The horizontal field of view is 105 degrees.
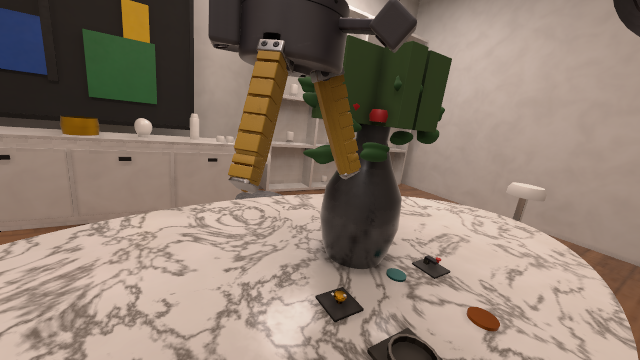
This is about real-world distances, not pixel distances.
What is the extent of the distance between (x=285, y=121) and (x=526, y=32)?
400.8cm

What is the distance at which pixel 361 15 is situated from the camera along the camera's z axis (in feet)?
13.309

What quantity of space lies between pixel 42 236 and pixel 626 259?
17.418 ft

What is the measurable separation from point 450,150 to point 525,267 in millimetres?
4363

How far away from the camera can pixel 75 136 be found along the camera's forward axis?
2268mm

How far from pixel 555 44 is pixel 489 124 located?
1.314 metres

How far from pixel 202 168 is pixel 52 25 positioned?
2057 millimetres

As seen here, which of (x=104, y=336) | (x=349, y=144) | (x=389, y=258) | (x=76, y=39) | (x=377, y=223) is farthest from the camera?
(x=76, y=39)

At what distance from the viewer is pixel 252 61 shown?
0.691 ft

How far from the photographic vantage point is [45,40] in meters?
2.555

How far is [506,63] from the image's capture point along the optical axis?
4.095m

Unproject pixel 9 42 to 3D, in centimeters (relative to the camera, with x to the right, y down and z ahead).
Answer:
(-304.4, -134.8, 243.9)

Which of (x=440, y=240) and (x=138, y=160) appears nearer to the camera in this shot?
(x=440, y=240)

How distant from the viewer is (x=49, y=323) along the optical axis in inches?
21.38

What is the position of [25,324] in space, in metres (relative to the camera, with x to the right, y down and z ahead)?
(-0.632, 0.310, 0.534)

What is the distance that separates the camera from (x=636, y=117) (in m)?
2.989

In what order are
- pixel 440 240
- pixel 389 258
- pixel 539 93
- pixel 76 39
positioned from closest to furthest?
pixel 389 258
pixel 440 240
pixel 76 39
pixel 539 93

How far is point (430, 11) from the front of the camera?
5.212 meters

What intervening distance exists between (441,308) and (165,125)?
3.681 metres

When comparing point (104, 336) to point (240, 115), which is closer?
point (104, 336)

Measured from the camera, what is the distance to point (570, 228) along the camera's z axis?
11.496 feet

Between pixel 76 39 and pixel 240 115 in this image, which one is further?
pixel 240 115

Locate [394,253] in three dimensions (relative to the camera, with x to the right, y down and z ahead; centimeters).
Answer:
(30.7, 30.3, 102.6)
